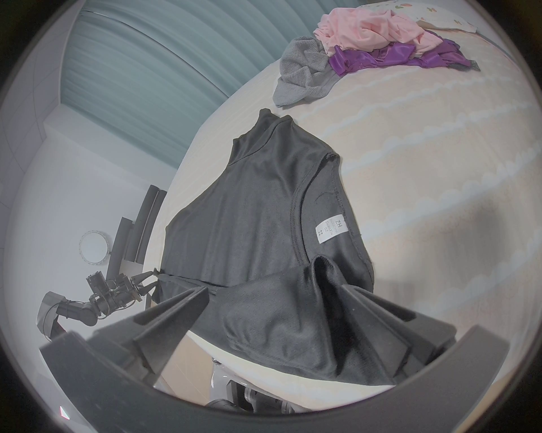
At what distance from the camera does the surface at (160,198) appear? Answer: Estimated at 197.4 cm.
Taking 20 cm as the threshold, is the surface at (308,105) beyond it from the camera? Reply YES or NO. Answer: YES
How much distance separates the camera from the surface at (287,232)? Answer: Around 16.6 cm.
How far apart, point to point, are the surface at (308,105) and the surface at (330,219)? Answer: 24.3 cm or so.
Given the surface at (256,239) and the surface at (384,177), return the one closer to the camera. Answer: The surface at (384,177) sits closer.
